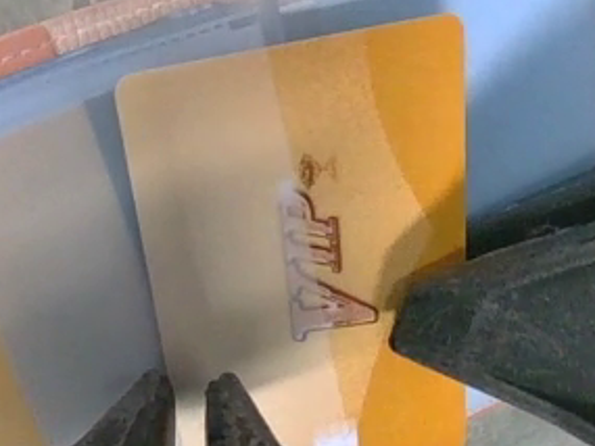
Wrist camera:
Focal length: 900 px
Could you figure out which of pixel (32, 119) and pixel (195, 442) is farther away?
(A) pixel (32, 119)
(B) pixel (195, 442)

(B) pixel (195, 442)

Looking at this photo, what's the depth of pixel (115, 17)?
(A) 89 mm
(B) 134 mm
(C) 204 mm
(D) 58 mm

(B) 134 mm

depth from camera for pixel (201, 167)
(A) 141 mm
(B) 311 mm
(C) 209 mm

(A) 141 mm

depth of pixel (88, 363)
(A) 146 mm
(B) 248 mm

(A) 146 mm

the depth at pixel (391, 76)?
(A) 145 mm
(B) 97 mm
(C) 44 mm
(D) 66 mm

(A) 145 mm

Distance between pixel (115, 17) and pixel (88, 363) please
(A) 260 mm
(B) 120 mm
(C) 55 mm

(C) 55 mm

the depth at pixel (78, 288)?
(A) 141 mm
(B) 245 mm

(A) 141 mm

